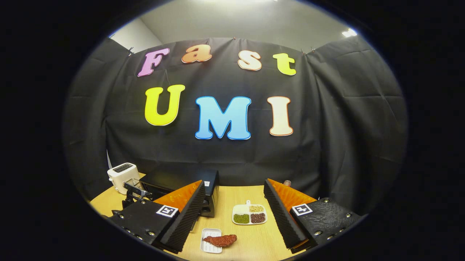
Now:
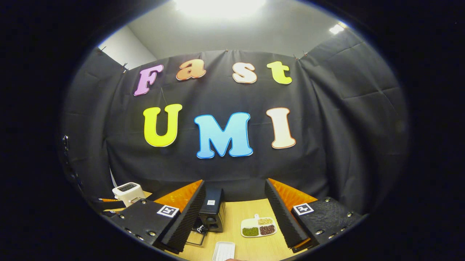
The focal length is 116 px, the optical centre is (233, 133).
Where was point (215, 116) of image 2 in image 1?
[217, 98]
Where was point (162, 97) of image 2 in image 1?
[166, 78]
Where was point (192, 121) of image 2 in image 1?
[193, 102]
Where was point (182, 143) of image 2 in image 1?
[182, 122]
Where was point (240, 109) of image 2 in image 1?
[242, 93]
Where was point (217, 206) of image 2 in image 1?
[212, 188]
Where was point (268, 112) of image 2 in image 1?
[269, 99]
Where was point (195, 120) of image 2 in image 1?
[197, 101]
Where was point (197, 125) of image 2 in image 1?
[198, 106]
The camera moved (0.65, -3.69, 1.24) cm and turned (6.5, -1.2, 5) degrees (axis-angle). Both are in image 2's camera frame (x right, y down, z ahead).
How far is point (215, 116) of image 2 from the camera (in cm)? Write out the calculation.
Same point in image 1: (217, 98)
Lens distortion: too large to triangulate
Depth by eye ≈ 70.5 cm
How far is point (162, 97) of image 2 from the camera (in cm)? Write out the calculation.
Same point in image 1: (166, 78)
Lens distortion: too large to triangulate
Depth by eye ≈ 68.2 cm
